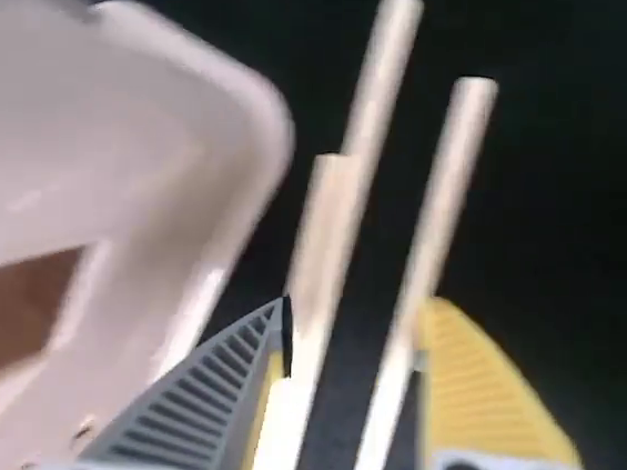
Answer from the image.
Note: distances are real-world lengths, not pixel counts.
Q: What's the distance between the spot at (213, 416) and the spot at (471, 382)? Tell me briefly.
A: About 0.049 m, straight-line.
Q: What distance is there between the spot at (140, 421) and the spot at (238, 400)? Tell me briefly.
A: Straight line: 0.017 m.
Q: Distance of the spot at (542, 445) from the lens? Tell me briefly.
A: I'd say 0.083 m.
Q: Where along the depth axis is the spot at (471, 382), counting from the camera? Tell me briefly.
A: 0.098 m or so.
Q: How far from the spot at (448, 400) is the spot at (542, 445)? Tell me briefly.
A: Around 0.017 m, point to point.
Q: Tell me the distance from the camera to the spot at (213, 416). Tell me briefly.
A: The camera is 0.090 m from the spot at (213, 416).
